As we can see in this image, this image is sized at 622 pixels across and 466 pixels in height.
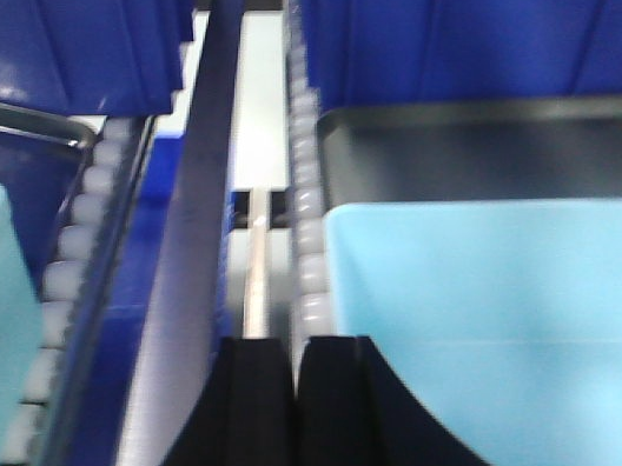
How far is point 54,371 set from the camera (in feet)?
1.064

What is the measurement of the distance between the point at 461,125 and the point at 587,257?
0.233 metres

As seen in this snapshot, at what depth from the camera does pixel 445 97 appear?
0.506m

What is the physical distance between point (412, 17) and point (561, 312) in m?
0.253

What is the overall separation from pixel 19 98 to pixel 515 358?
437mm

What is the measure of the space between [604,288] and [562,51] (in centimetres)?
24.3

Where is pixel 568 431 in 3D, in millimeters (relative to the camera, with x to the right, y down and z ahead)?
(130, 101, 305)

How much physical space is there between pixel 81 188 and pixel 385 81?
0.264m

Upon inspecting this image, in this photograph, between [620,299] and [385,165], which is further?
[385,165]

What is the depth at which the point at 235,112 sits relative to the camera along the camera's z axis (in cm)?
49.9

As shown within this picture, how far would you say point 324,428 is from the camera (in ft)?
0.290

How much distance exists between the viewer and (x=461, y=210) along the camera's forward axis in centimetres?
28.2

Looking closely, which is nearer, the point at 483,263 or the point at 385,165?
the point at 483,263

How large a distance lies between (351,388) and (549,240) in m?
0.228

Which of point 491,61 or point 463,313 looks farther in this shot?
point 491,61

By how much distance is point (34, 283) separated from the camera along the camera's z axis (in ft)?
1.257

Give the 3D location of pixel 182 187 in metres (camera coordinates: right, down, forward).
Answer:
(-0.098, -0.035, 0.439)

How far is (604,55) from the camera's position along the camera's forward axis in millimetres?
489

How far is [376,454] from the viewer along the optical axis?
8.2cm

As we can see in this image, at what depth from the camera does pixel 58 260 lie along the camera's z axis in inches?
15.63

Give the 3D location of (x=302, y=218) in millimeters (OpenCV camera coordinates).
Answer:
(-7, -11, 449)
